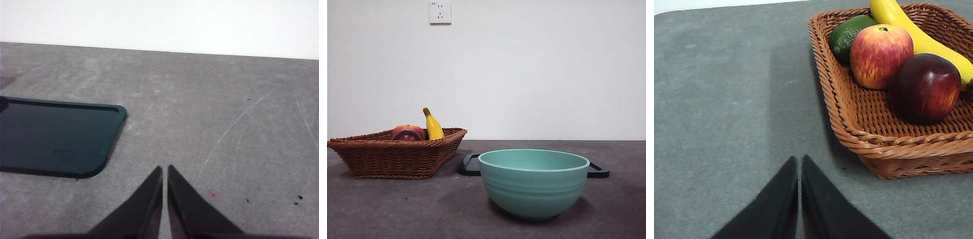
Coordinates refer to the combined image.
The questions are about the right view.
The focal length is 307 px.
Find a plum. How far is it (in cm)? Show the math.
Location: (925, 87)
Opposite edges: (903, 117), (948, 61)
Size in pixels = sqrt((948 - 903)^2 + (117 - 61)^2) = 72 px
True size: about 6.6 cm
Distance from the camera = focal length * true size / size in pixels = 307 * 6.6 / 72 = 28.1 cm
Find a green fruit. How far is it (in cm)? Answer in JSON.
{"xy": [847, 33], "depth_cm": 38.7}
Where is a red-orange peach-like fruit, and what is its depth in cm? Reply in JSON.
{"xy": [879, 55], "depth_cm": 32.2}
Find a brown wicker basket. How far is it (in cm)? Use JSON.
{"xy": [896, 149], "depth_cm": 20.8}
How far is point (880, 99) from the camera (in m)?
0.340
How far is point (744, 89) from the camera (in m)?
0.397
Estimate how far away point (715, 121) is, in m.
0.342
